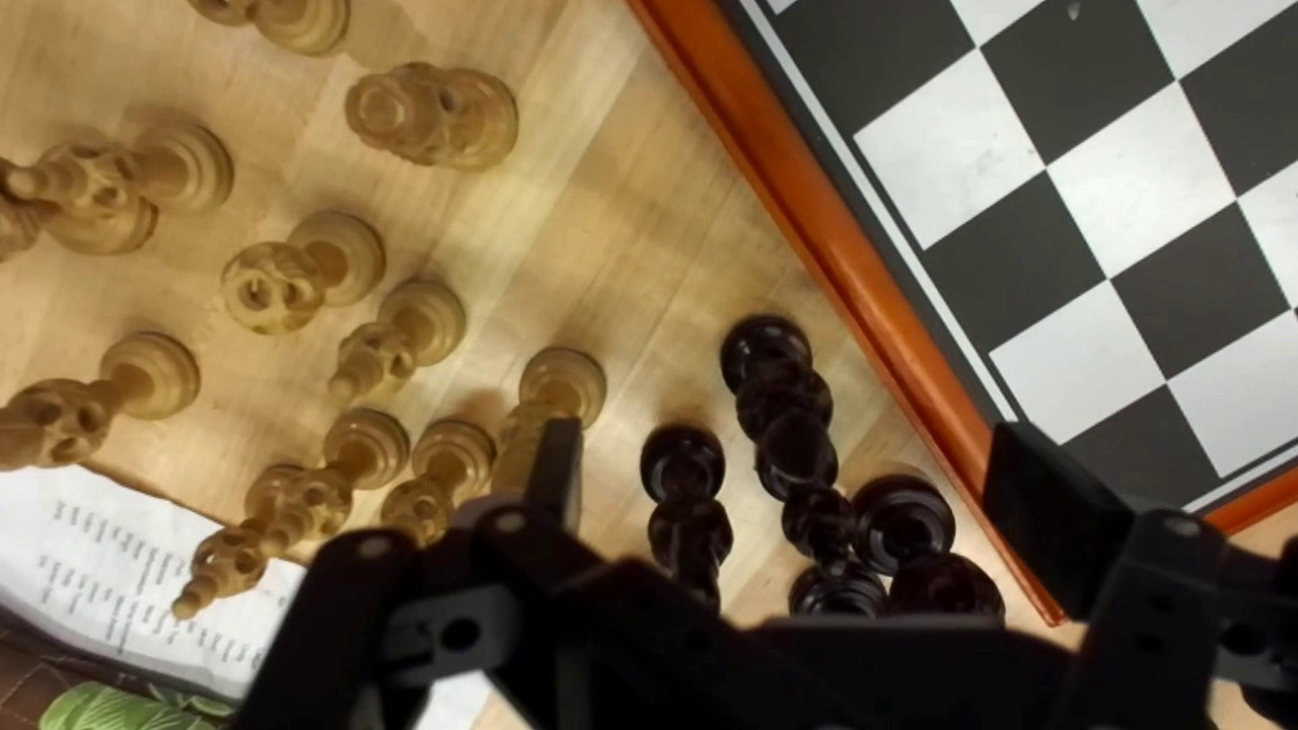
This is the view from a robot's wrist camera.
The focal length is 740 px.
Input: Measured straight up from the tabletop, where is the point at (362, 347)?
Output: Its height is 0.05m.
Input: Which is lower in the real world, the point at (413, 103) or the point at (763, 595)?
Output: The point at (763, 595) is lower.
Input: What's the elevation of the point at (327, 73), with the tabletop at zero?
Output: It's 0.00m up.
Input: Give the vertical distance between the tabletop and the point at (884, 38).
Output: Its height is 0.02m.
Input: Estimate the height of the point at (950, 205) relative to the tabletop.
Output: Its height is 0.02m.
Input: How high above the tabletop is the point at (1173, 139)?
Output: It's 0.02m up.
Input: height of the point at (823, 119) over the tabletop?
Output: It's 0.02m up.
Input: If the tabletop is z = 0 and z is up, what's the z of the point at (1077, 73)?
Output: It's 0.02m up.
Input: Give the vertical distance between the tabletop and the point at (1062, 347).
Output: Its height is 0.02m.
